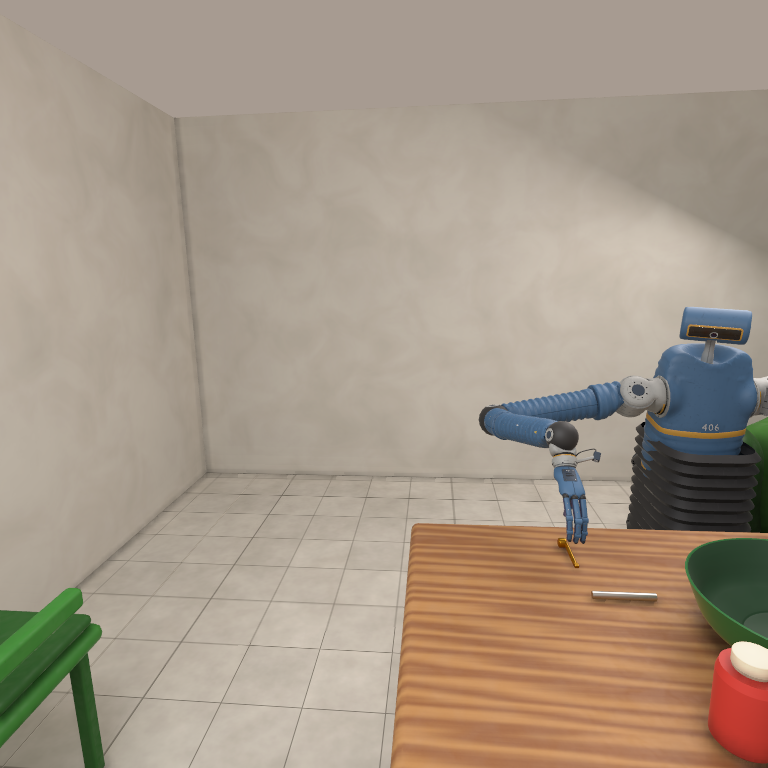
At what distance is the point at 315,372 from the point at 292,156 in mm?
1507

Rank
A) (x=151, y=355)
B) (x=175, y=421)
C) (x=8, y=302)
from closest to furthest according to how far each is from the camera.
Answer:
1. (x=8, y=302)
2. (x=151, y=355)
3. (x=175, y=421)

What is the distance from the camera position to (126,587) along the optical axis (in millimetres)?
2608

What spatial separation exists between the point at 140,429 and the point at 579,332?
2.96 metres

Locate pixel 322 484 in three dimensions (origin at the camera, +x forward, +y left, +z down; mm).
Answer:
(3852, 456, 746)

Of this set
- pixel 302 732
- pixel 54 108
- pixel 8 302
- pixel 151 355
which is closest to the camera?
pixel 302 732

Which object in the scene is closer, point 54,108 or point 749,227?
point 54,108

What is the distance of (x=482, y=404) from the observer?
3.79 metres

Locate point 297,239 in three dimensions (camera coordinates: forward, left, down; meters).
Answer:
(3.668, 0.611, -1.021)

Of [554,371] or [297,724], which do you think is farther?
[554,371]

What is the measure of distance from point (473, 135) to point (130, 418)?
2.81 metres

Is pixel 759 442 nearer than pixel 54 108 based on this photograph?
No

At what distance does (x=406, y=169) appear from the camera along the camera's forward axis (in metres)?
3.50

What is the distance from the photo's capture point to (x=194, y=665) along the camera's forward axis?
207.6 centimetres

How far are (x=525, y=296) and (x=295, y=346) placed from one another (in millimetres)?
1683

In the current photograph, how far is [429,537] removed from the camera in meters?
1.48

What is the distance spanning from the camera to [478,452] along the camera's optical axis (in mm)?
3867

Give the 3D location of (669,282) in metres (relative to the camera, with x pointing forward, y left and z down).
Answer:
(3.496, -1.922, -0.683)

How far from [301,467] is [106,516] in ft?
4.83

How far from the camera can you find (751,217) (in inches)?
132.57

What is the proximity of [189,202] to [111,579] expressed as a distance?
2.51 metres

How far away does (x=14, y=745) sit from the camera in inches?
68.19

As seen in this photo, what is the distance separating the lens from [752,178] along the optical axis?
3.32 metres
